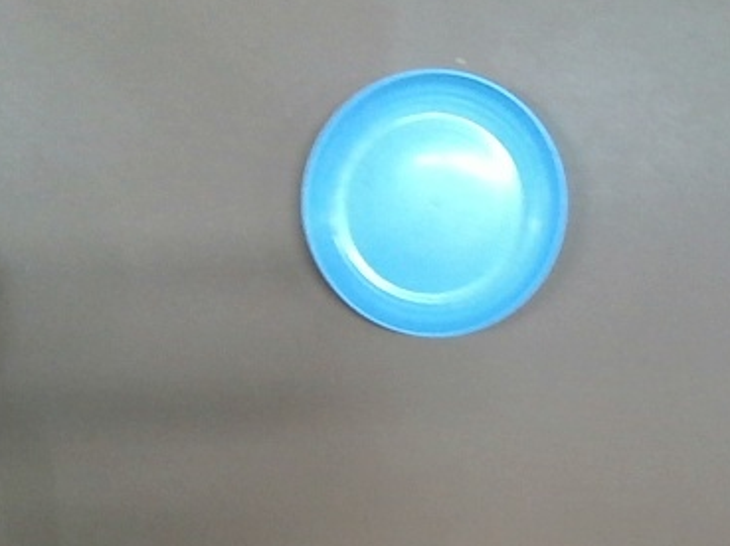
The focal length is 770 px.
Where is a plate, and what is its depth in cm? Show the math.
Location: (432, 200)
Endpoints: (301, 203), (568, 203)
Apparent size = 568 - 301 = 267 px
Real size ≈ 20.0 cm
Depth = focal length * real size / apparent size = 770 * 20.0 / 267 = 57.7 cm
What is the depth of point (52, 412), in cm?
63.1
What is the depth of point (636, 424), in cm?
64.3
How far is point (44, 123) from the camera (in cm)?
57.6
